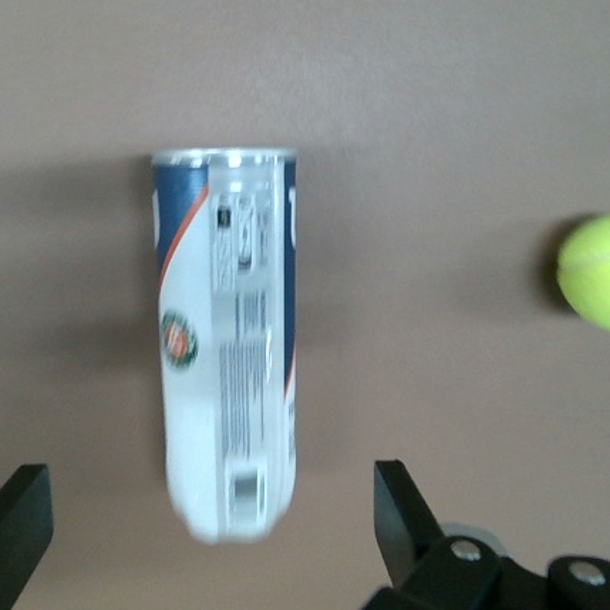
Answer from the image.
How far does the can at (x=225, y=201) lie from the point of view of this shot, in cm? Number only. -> 24.2
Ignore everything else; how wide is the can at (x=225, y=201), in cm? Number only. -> 6.5
